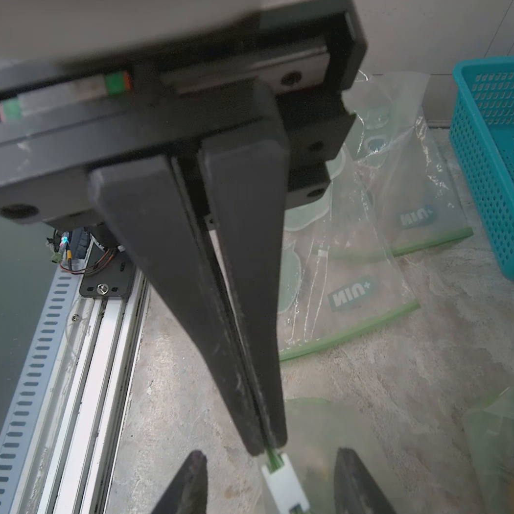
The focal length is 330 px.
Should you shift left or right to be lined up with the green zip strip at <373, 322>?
right
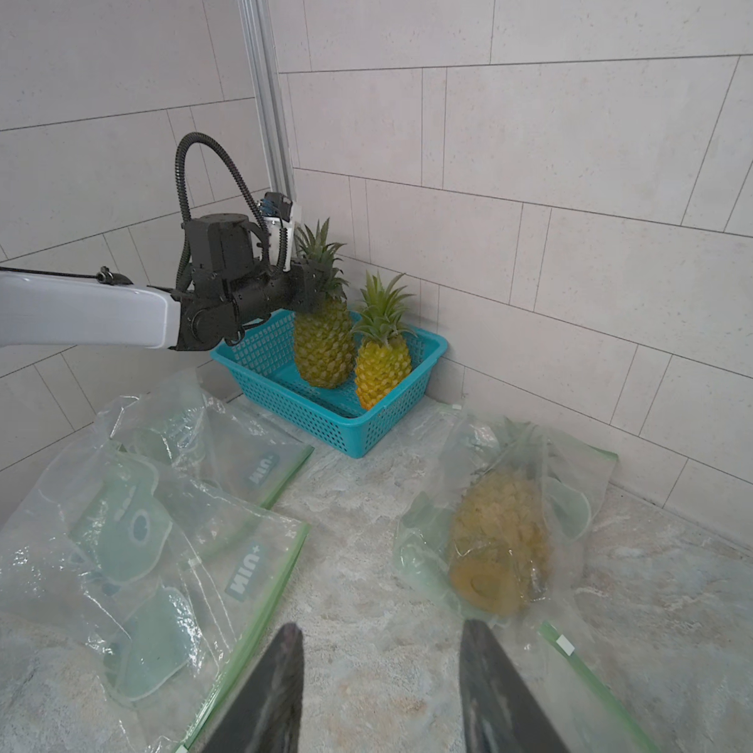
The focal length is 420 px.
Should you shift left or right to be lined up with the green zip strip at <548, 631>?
right
